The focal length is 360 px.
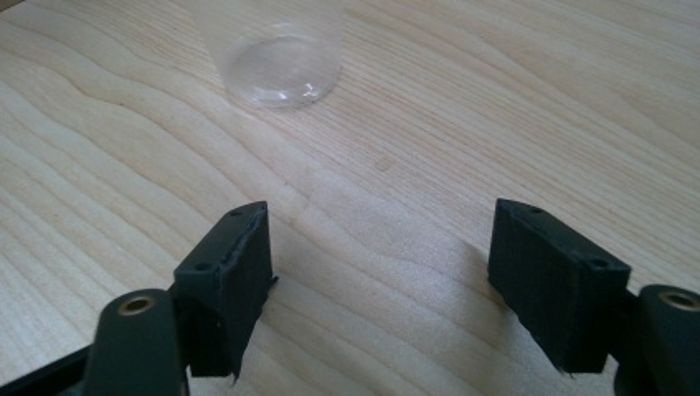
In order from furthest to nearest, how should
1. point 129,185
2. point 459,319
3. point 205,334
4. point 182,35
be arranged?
point 182,35 > point 129,185 > point 459,319 > point 205,334

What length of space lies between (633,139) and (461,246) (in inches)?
3.32

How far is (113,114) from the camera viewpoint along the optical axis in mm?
140

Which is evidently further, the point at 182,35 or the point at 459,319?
the point at 182,35

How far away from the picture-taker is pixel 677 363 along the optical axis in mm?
48

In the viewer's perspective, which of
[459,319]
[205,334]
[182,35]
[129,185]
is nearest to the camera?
[205,334]

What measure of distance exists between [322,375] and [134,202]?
3.29 inches

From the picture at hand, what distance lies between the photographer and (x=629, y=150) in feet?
0.432

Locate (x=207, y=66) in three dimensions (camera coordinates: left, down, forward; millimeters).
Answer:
(61, -57, 155)

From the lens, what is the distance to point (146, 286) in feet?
0.345

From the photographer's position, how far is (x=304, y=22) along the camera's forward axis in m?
0.121

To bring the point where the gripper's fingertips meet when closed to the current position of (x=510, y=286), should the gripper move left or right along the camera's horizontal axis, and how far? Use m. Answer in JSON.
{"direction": "right", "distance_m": 0.029}

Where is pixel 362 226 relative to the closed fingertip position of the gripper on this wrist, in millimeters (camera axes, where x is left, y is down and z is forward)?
(5, 1, 3)

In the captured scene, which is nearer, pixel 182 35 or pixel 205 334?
pixel 205 334

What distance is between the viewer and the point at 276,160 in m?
0.129

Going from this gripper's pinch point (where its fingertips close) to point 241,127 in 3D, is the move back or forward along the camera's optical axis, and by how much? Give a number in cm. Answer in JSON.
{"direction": "forward", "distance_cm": 2.4}

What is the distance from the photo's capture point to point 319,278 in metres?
0.107

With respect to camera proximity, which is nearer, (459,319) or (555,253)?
(555,253)

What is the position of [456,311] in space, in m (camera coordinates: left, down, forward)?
(-0.031, 0.032, 0.102)

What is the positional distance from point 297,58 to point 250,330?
0.095 meters

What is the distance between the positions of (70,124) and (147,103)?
2.9 centimetres

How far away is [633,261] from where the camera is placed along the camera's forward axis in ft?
0.361

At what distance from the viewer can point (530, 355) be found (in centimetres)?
9.6

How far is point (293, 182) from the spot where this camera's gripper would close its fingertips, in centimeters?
3.4

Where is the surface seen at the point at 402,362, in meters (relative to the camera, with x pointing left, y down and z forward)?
(-0.014, 0.043, 0.095)

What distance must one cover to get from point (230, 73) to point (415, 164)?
7.7cm

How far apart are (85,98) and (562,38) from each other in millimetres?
210
